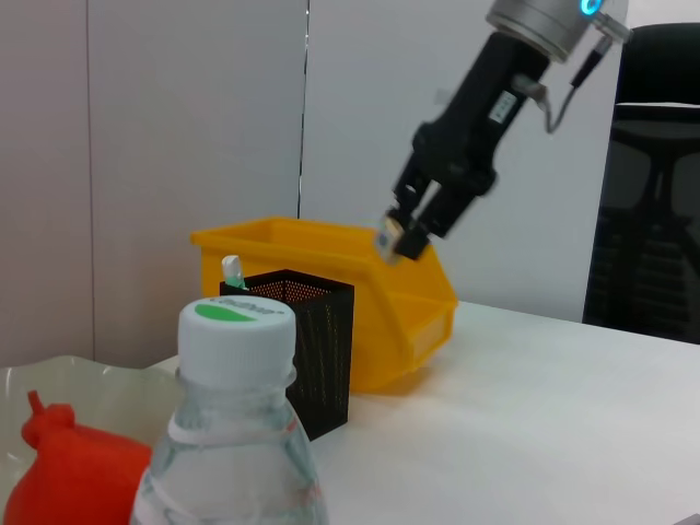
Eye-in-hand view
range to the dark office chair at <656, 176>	1.623 meters
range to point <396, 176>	0.910 meters
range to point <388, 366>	0.545 meters
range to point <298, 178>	0.946 meters
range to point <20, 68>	0.502 meters
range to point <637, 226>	1.630 meters
